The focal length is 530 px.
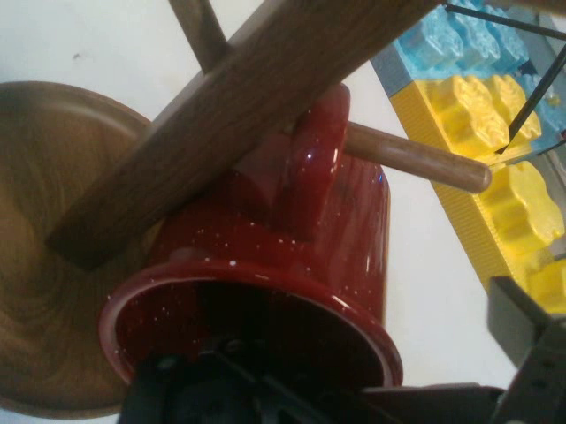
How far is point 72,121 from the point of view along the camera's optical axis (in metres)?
0.27

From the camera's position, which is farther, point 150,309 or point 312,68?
point 150,309

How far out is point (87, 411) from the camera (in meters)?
0.22

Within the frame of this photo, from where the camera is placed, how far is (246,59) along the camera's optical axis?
13.9 centimetres

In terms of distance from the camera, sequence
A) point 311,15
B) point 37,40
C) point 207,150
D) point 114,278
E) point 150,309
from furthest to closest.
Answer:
point 37,40
point 114,278
point 150,309
point 207,150
point 311,15

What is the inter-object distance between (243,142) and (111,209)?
0.230ft

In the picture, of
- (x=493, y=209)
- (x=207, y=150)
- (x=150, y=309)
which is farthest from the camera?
(x=493, y=209)

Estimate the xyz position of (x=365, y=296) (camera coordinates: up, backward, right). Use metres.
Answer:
(-0.027, -0.171, 0.026)

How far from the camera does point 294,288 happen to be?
15.1 centimetres

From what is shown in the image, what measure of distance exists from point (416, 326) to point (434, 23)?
641 mm

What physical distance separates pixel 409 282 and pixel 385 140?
0.904 feet

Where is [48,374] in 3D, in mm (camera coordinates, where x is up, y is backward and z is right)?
(-66, -217, -94)

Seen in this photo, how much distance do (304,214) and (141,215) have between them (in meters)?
0.07

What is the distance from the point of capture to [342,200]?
18.8cm

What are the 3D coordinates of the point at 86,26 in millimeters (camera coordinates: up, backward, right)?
(107, -311, -113)

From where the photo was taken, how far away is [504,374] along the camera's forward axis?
0.45m

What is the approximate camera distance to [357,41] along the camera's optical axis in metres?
0.13

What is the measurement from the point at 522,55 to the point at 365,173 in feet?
3.54

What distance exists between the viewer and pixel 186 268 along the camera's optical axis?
0.15 m

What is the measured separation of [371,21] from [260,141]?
0.169 ft

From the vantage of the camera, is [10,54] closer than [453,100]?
Yes

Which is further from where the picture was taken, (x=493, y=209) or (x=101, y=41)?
(x=493, y=209)

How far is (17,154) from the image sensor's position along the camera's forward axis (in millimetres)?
244
